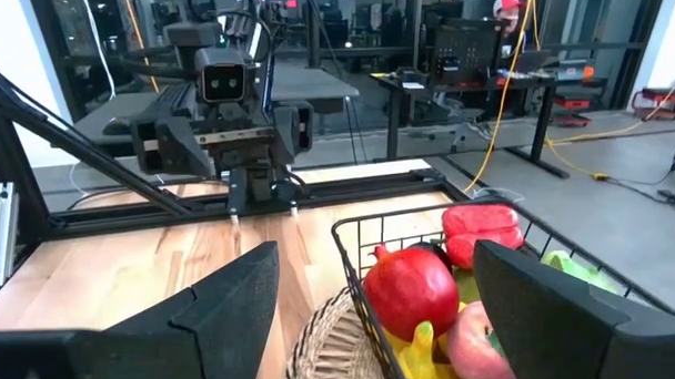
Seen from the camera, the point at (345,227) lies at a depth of 2 feet.
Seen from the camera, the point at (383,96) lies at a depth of 12 feet.
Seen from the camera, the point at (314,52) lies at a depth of 5 feet.
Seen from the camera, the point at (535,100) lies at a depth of 12 feet.
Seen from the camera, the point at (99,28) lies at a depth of 10 feet.
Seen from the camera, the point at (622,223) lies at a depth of 7 feet.
